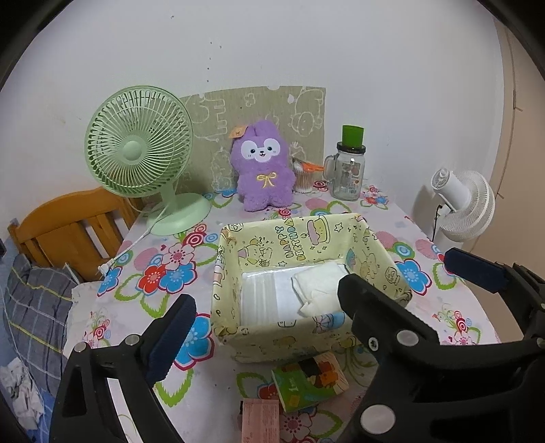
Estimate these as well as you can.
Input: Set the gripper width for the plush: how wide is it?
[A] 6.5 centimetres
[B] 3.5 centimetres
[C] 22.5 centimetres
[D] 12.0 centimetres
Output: D
